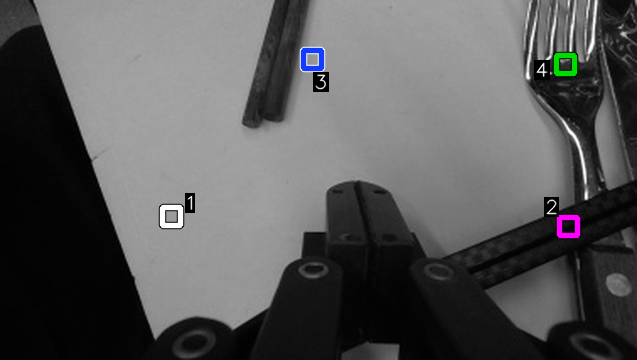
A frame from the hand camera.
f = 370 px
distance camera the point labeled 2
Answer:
Roughly 10.0cm
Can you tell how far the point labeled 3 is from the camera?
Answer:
Roughly 14.1cm
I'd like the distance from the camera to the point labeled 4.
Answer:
Roughly 12.4cm
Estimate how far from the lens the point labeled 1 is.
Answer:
Roughly 12.6cm
